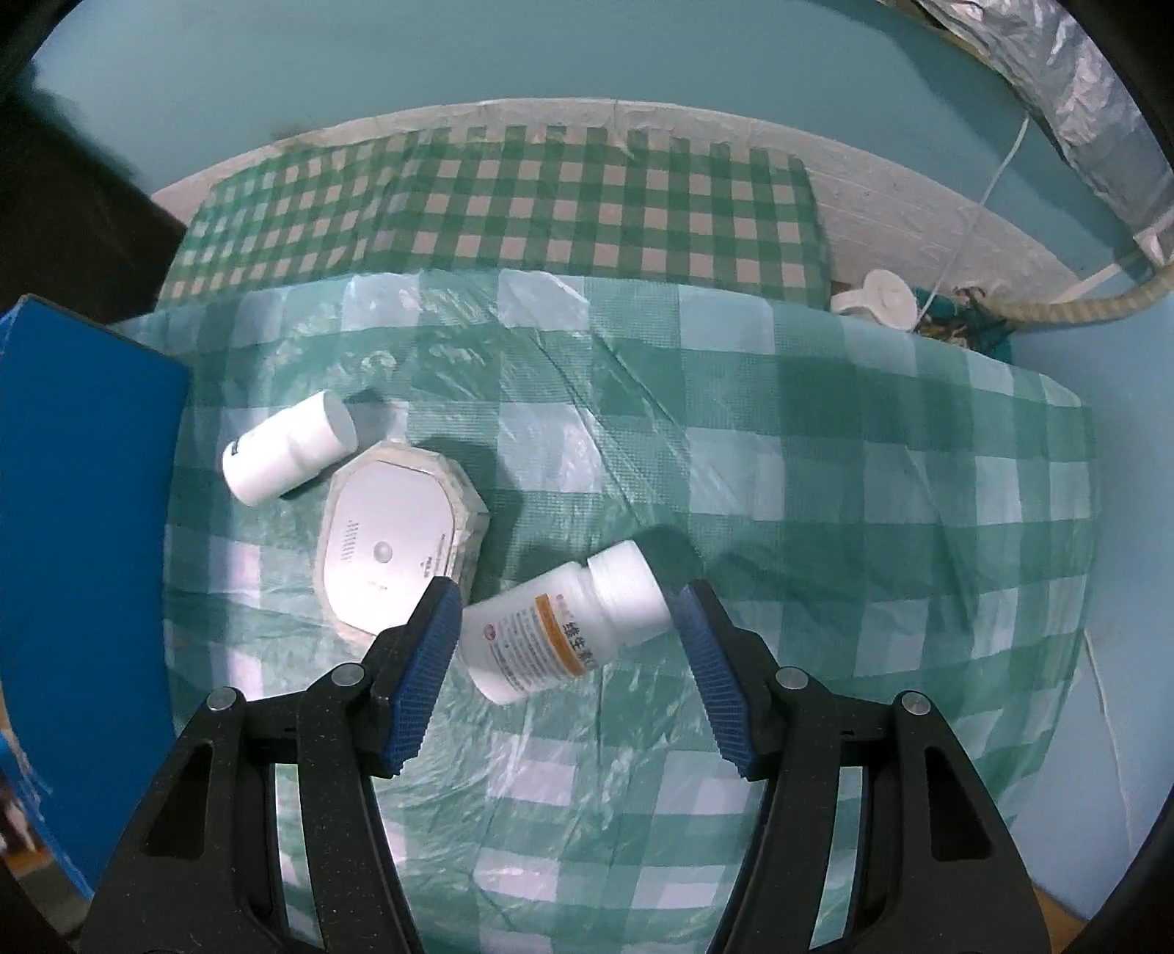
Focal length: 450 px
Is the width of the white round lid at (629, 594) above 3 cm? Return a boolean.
false
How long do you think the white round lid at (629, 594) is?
2.7 cm
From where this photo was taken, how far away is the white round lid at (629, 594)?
11.5 cm
